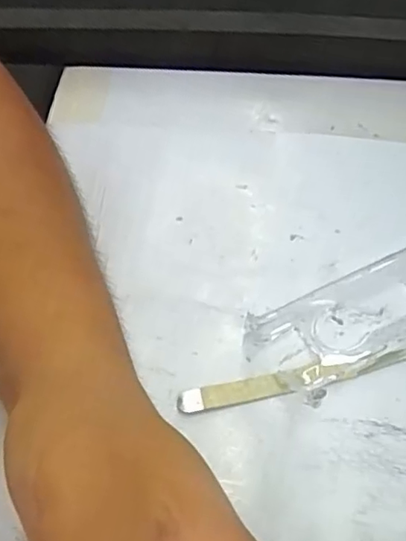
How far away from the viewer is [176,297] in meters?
0.28

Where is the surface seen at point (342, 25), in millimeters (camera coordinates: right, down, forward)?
(79, -137, 358)

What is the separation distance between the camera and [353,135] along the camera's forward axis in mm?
347

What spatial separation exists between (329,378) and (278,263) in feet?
0.22

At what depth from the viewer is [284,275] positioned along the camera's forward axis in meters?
0.29

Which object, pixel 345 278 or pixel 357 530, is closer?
pixel 357 530

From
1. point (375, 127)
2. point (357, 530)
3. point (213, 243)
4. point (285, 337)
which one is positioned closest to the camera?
point (357, 530)

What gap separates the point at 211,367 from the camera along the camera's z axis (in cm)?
25.9

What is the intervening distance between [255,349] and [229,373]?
0.058 ft

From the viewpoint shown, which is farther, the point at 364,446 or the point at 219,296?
the point at 219,296

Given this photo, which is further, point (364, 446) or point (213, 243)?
point (213, 243)

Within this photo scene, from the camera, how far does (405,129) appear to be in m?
0.35

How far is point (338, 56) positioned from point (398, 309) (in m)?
0.16

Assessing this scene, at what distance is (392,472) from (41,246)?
0.557 ft

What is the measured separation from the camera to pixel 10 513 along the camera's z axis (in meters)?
0.22

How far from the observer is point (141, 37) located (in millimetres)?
357

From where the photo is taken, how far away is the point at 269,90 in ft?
1.23

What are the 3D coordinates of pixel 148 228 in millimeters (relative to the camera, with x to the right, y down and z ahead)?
(-29, -21, 306)

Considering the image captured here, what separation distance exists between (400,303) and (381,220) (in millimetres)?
48

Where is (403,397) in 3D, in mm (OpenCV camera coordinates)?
(90, 57, 251)

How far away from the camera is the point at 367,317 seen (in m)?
0.28

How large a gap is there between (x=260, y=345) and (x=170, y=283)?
5.5cm

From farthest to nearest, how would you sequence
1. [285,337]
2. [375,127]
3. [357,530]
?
[375,127] > [285,337] > [357,530]
